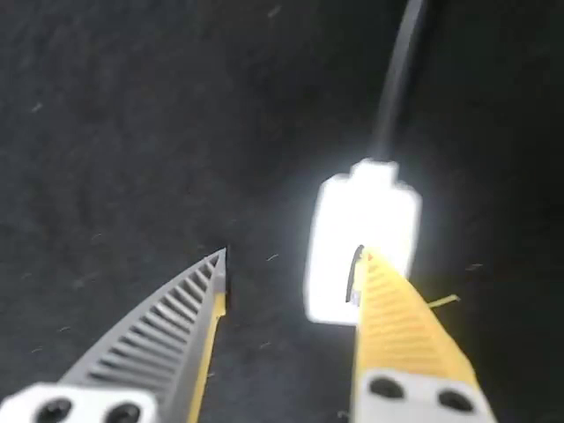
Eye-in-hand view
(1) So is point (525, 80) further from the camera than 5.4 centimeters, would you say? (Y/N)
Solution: Y
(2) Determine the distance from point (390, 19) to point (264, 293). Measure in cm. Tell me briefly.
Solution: Measured in 3D, the distance from point (390, 19) to point (264, 293) is 10.7 centimeters.
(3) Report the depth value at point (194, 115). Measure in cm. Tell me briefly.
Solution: The camera is separated from point (194, 115) by 13.7 centimeters.
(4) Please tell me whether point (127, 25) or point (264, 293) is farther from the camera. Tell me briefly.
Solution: Checking point (127, 25) against point (264, 293), the farther from the camera turns out to be point (264, 293).
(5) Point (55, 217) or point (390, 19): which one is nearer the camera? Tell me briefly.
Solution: Checking point (55, 217) against point (390, 19), the one with less depth is point (390, 19).
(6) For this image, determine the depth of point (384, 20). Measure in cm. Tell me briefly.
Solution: The camera sees point (384, 20) at a depth of 12.8 centimeters.
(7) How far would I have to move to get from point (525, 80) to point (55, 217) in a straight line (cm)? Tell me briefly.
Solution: The straight-line distance between point (525, 80) and point (55, 217) is 17.2 centimeters.
